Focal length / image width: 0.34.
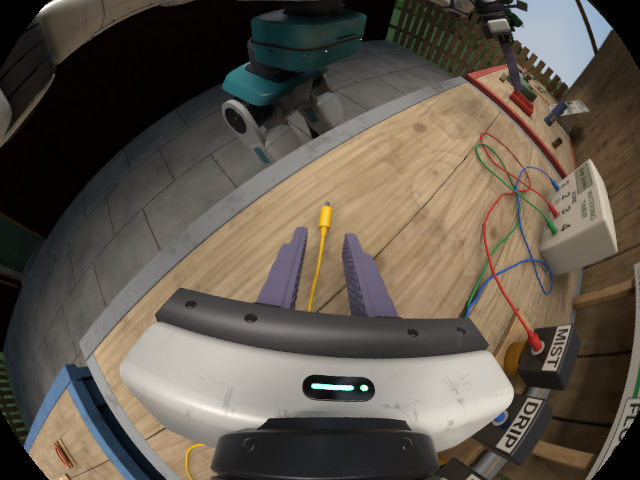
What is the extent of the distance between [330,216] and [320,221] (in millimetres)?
13

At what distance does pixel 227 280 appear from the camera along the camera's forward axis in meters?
0.231

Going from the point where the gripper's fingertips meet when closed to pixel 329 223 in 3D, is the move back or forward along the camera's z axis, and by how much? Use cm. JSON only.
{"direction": "forward", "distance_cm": 4.2}

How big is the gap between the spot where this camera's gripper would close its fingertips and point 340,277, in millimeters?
55

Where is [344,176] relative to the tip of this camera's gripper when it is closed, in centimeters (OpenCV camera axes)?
(2.9, -8.8, 8.0)

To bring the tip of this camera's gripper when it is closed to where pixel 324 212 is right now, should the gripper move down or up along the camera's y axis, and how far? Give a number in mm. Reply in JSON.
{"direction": "up", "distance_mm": 34}

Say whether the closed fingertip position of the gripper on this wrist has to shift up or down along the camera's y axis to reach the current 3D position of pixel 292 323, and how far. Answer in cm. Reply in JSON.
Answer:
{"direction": "down", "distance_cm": 2.7}

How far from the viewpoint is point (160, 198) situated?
114.8 centimetres

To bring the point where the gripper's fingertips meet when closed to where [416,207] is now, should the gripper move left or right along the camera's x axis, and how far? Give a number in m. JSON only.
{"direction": "right", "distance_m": 0.129}

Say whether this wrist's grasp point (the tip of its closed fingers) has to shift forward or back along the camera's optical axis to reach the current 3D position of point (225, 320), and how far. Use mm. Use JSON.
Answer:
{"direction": "back", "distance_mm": 143}

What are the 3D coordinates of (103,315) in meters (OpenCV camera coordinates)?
(-0.317, 0.110, 0.192)

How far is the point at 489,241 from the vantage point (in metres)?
0.274

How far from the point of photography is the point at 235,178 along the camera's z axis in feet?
4.013

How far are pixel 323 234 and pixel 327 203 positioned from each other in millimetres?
41

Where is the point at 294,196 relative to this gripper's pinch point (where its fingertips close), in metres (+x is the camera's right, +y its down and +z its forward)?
(-0.037, -0.057, 0.064)

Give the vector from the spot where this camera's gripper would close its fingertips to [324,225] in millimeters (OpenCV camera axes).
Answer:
(0, -18, 38)

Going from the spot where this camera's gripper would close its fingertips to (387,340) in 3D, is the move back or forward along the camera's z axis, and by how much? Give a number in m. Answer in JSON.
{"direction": "back", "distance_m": 0.142}

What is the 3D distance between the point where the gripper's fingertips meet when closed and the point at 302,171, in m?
0.126

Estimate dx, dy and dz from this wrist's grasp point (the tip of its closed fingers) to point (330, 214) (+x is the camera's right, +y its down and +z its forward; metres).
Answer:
(0.007, -0.031, 0.045)
